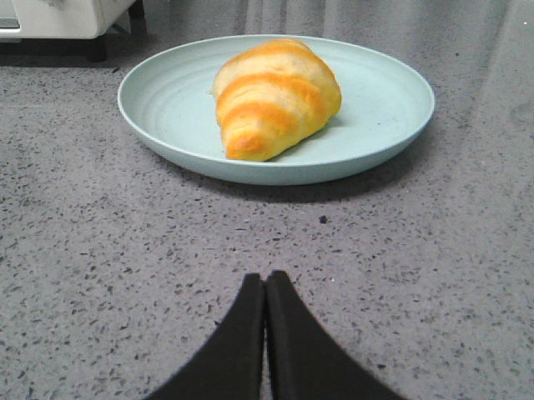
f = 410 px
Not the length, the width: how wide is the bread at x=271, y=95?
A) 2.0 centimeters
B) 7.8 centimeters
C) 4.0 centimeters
B
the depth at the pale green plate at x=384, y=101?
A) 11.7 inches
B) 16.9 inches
A
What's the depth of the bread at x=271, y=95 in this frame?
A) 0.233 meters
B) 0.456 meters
A
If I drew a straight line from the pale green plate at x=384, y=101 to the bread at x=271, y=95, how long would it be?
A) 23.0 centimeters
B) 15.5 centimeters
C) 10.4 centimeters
C
